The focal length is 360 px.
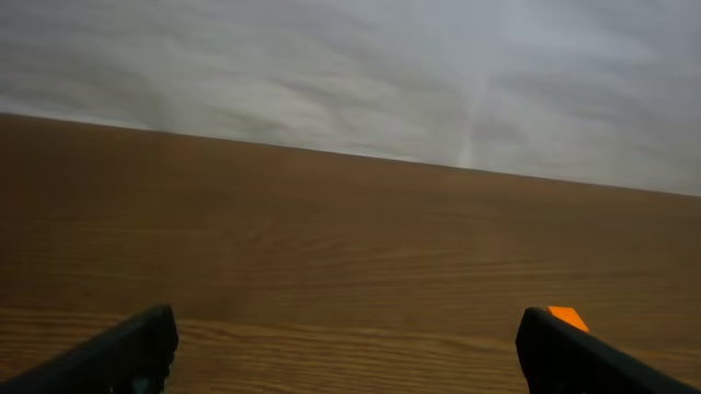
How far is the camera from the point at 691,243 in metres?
0.535

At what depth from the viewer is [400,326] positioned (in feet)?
1.050

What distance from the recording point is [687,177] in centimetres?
69.0

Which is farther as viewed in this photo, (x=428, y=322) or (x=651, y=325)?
(x=651, y=325)

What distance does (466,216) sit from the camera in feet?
1.667

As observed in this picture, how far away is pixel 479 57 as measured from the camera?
0.568 meters

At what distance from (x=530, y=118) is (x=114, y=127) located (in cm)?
72.1

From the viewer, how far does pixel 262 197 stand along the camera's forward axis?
0.475 meters

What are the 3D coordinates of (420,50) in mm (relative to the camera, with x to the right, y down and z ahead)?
(123, -234, 562)

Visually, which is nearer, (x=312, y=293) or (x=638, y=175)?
(x=312, y=293)

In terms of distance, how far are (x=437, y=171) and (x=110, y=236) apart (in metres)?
0.496

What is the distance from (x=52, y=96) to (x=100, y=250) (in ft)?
1.296

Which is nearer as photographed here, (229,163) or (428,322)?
(428,322)

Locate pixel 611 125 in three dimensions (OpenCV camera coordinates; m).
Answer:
(0.481, -0.130, 0.629)

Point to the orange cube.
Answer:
[566, 317]

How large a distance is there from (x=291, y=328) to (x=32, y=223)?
0.301m

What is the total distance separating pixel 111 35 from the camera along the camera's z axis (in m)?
0.538

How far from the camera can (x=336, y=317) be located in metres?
0.319
